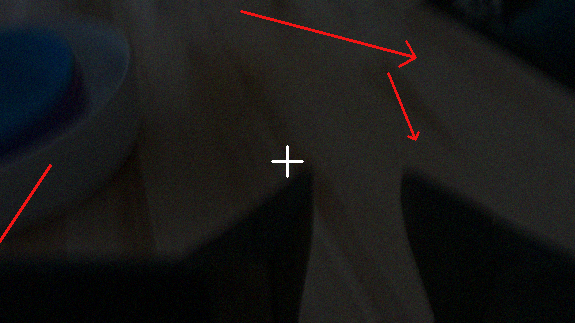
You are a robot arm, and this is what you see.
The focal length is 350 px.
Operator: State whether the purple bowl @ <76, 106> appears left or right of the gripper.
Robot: left
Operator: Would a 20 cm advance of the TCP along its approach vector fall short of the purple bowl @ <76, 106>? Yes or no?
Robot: No
